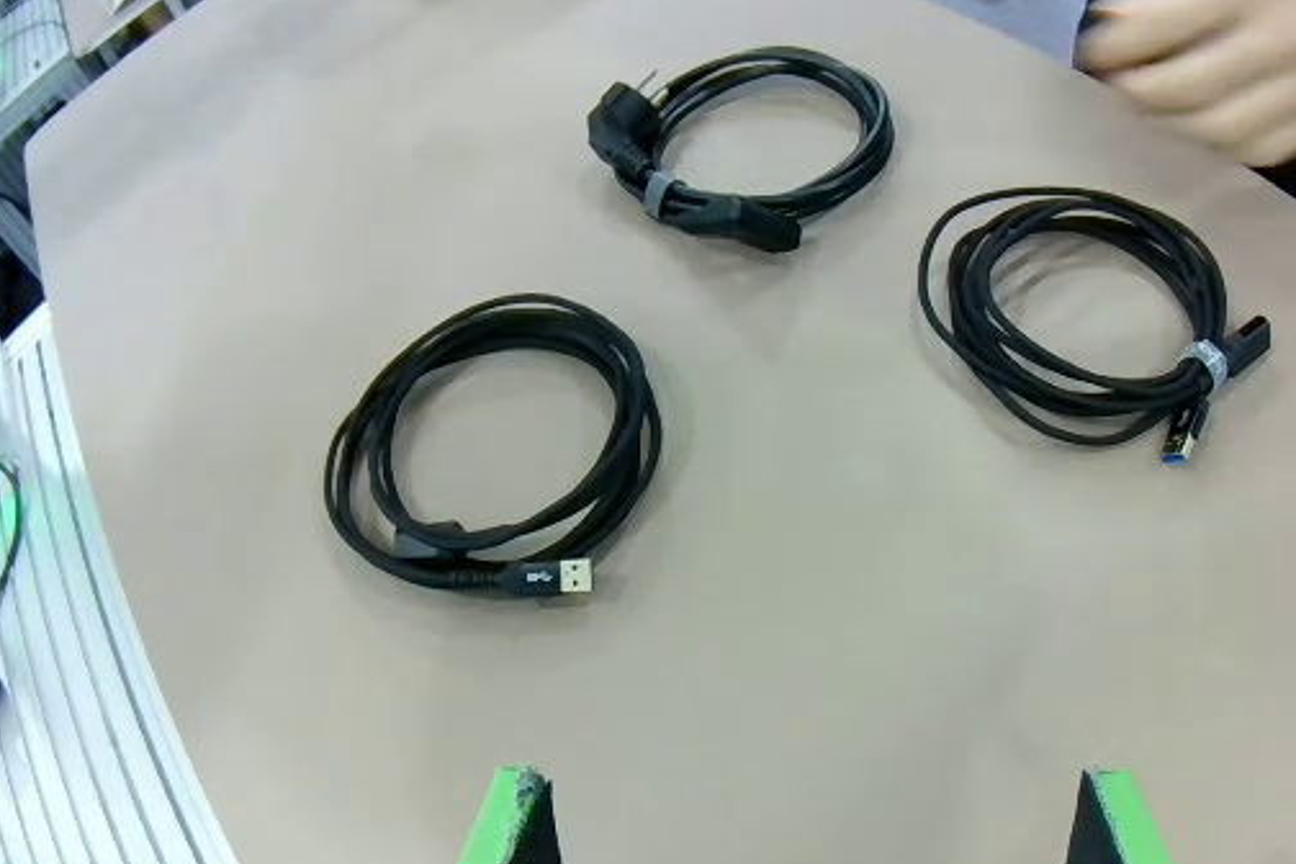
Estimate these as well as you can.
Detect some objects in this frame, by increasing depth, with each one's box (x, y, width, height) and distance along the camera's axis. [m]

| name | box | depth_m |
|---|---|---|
| coiled black power cord | [324, 293, 337, 304] | 0.367 |
| coiled black power cord | [918, 188, 352, 275] | 0.368 |
| coiled black power cord | [589, 46, 306, 206] | 0.453 |

